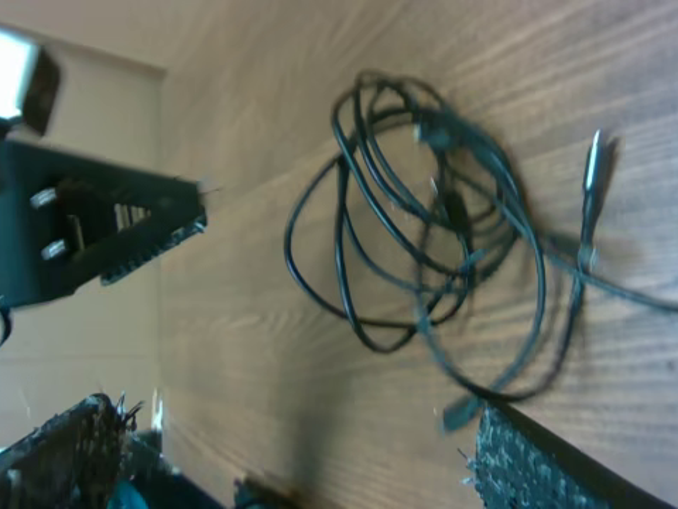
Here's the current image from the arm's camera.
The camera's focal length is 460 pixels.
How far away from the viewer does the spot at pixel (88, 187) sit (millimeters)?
~187 millimeters
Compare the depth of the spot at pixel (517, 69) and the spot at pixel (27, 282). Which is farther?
the spot at pixel (517, 69)
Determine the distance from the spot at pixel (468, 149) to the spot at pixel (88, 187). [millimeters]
~244 millimeters
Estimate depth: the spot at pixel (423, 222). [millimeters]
~358 millimeters
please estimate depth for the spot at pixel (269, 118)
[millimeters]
~570 millimeters
